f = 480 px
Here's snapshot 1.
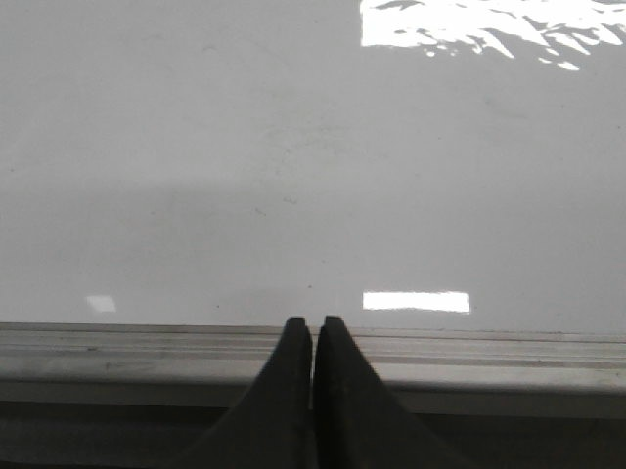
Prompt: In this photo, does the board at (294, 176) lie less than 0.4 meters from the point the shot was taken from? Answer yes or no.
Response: yes

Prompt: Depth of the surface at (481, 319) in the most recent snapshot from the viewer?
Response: 0.175 meters

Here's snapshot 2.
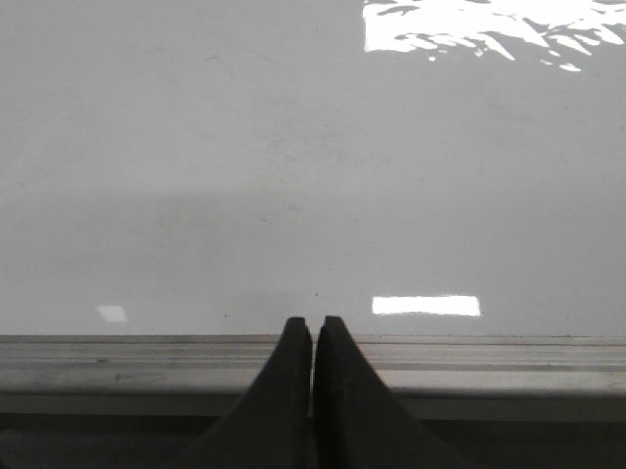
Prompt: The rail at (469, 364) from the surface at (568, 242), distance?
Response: 0.056 meters

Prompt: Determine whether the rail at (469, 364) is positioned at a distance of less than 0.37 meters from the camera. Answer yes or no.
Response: yes

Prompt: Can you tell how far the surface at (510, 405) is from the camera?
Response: 0.165 meters

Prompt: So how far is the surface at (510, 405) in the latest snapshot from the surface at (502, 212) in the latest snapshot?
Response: 0.067 meters

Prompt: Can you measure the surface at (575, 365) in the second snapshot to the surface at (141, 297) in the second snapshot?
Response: 0.159 meters

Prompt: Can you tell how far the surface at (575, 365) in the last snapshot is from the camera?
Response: 0.170 meters

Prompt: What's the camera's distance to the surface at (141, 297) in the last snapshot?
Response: 0.184 meters

